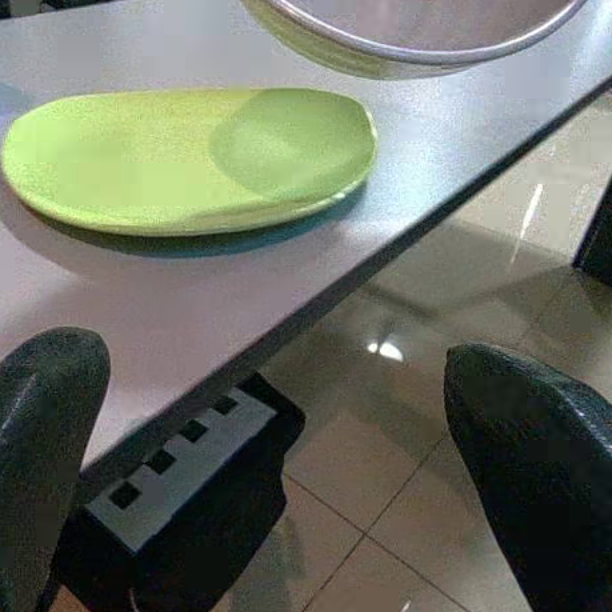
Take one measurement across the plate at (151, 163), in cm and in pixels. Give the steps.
Actual span ~ 19.8 cm
Opposite edges: (3, 168), (373, 157)
Span in the image = sqrt((373 - 3)**2 + (168 - 157)**2) = 370 px
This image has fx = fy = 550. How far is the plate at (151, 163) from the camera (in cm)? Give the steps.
Distance = focal length * actual span / span in the image = 550 * 19.8 / 370 = 29.4 cm
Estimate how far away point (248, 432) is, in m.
0.74
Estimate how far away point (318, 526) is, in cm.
90.1
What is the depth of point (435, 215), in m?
0.29
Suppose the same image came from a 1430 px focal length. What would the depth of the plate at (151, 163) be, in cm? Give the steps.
Distance = focal length * actual span / span in the image = 1430 * 19.8 / 370 = 76.5 cm
